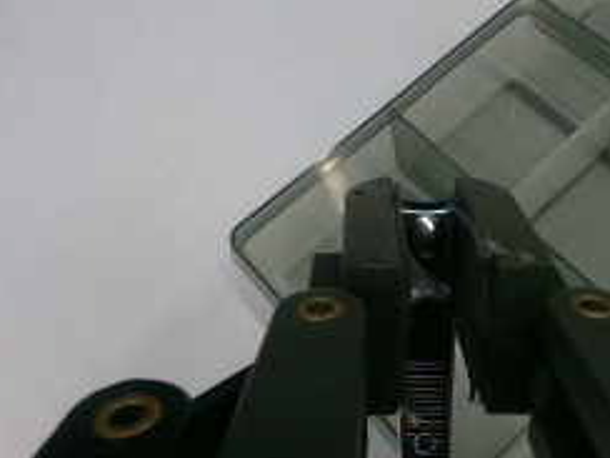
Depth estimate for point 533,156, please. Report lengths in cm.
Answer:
19.3
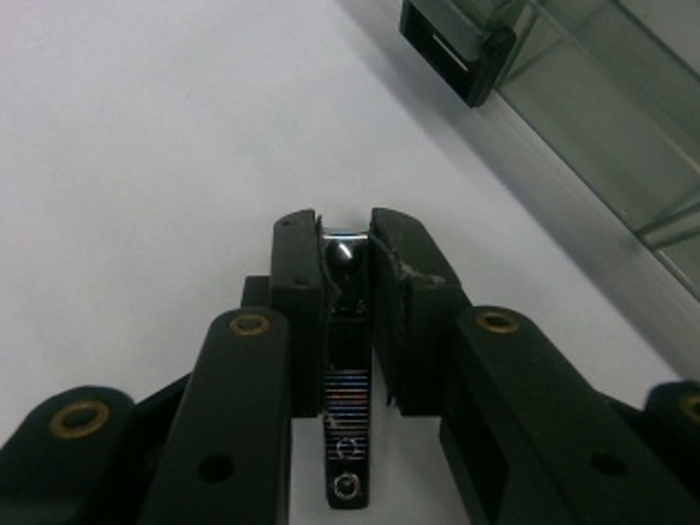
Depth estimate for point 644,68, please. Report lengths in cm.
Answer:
7.5
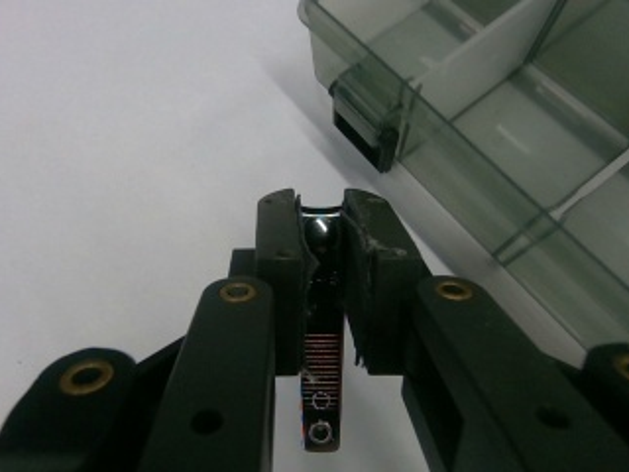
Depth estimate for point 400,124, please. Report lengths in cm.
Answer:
12.6
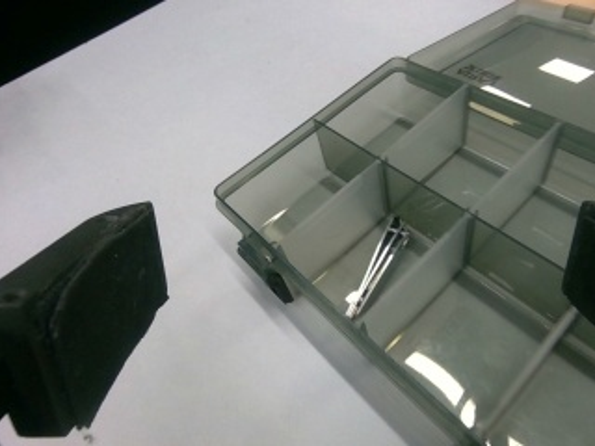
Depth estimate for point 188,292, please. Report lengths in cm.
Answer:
21.4
